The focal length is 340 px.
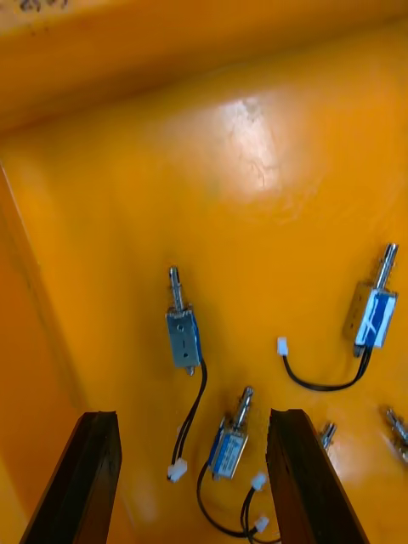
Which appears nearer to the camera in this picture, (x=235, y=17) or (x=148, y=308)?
(x=235, y=17)

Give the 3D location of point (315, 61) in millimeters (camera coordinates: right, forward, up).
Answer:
(57, 157, 96)

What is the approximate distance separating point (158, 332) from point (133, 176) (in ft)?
0.277

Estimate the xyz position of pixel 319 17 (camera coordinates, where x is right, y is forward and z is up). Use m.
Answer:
(0.050, 0.135, 0.101)

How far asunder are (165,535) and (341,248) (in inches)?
8.22

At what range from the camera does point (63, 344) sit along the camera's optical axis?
18.5cm

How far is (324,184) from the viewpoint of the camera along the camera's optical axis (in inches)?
6.59

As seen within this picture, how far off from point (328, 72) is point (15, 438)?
0.215 meters

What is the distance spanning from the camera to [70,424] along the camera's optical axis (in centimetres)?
17.7

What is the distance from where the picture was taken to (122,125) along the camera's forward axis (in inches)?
6.45

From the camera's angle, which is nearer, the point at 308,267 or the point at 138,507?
the point at 308,267

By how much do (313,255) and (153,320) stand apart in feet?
0.302

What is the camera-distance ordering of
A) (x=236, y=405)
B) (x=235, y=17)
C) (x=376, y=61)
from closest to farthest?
1. (x=235, y=17)
2. (x=376, y=61)
3. (x=236, y=405)

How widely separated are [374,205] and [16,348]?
0.187 m

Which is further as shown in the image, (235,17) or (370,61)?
(370,61)

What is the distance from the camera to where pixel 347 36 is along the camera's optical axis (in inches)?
6.08

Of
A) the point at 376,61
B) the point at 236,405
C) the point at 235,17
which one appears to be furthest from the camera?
the point at 236,405

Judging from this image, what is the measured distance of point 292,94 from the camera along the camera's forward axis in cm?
16.0

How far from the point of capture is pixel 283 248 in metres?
0.174

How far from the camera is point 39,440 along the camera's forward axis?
0.493 ft

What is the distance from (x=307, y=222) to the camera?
17.1cm

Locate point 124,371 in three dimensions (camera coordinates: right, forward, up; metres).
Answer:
(-0.040, 0.189, -0.061)

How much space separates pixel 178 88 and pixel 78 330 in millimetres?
136
